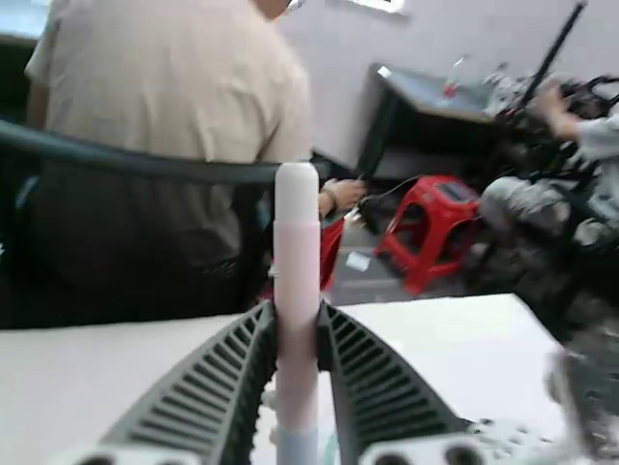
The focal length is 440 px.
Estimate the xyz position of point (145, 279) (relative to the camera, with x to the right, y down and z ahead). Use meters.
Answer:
(-0.264, 0.071, 0.700)

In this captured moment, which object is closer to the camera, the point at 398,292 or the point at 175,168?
the point at 175,168

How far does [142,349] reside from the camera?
52.5 centimetres

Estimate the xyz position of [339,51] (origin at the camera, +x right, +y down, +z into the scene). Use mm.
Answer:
(149, -924, 2210)

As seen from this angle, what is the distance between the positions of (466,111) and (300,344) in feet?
6.97

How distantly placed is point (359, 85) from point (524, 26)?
93.5 centimetres

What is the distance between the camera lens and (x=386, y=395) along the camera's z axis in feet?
0.30

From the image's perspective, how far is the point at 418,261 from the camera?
1.91 metres

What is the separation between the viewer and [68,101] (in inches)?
22.34

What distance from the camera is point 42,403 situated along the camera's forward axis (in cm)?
45.3

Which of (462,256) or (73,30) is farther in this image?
(462,256)

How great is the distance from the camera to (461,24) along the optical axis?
7.441ft

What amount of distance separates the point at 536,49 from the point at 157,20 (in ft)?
8.13

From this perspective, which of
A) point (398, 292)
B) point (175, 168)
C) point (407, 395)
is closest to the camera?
point (407, 395)

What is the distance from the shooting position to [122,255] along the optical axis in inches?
26.09

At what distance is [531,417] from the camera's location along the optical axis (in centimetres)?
54.7

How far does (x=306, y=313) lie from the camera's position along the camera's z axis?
124 mm

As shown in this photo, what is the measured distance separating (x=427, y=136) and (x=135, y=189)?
208.6cm

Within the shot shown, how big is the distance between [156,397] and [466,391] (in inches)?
21.71

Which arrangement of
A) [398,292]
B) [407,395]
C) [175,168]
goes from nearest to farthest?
[407,395] < [175,168] < [398,292]

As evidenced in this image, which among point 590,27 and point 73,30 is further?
point 590,27

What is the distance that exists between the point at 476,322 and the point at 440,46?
6.688 feet

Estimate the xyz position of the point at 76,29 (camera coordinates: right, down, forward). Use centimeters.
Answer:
(-29.4, -25.8, 55.0)
